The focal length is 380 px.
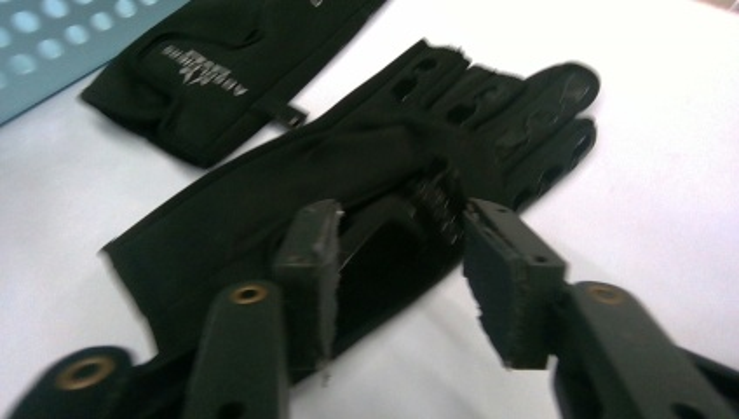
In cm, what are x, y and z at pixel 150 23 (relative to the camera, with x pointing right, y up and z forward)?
(-13.3, 11.3, 22.8)

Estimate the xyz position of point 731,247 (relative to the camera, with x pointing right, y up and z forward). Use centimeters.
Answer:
(14.0, -1.5, 14.5)

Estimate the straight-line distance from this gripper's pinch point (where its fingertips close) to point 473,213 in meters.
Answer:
0.02

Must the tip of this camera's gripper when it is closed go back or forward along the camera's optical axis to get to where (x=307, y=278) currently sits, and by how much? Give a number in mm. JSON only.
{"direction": "back", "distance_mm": 41}

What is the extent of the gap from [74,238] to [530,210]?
0.649 feet

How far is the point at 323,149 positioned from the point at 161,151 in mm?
87

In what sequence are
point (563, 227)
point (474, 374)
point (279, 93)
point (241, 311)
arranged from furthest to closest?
point (279, 93) > point (563, 227) > point (474, 374) > point (241, 311)

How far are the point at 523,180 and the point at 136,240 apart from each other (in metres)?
0.16

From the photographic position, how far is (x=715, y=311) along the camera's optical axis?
0.13m

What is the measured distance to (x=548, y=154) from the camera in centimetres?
16.0

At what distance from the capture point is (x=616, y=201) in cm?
15.8

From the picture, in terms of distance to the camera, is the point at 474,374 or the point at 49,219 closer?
the point at 474,374

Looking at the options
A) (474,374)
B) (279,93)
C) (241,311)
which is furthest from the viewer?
(279,93)

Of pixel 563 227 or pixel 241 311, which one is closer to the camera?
pixel 241 311

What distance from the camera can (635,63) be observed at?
0.20 metres

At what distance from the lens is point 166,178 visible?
0.585 feet

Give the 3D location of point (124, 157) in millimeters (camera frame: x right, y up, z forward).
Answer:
(-121, 25, 186)

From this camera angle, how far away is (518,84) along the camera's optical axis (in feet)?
0.57

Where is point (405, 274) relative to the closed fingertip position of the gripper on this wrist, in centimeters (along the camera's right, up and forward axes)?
(0.4, -1.7, 2.6)

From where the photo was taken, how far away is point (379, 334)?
5.39 inches

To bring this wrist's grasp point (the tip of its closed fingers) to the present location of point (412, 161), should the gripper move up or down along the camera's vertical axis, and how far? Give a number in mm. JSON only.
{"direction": "up", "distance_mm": 25}

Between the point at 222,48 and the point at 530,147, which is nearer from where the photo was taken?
the point at 530,147

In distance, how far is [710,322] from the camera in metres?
0.13

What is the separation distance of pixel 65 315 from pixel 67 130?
0.11 meters

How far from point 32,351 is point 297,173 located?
0.393 ft

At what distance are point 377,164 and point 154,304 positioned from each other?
3.90 inches

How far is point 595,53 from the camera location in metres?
0.20
